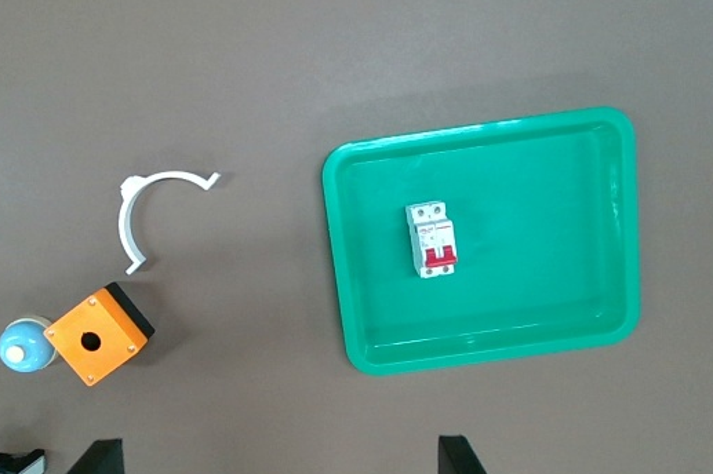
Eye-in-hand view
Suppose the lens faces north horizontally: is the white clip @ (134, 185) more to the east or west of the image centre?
West

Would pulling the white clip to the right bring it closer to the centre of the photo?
Yes

